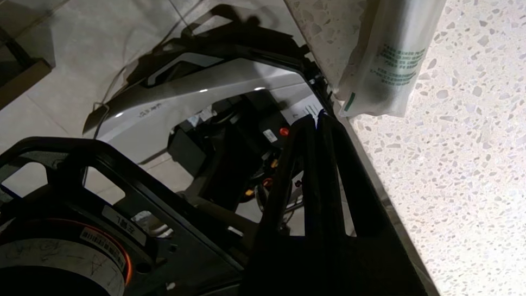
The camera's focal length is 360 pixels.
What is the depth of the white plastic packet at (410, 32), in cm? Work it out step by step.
True size ≈ 2.6 cm
Endpoints: (375, 19), (430, 40)
Size in the image = √((430 − 375)² + (40 − 19)²) = 59 px
Depth = focal length × true size ÷ size in the image = 360 × 2.6 ÷ 59 = 15.9 cm
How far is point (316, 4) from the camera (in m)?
0.159
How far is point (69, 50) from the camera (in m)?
1.039
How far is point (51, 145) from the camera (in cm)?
22.4
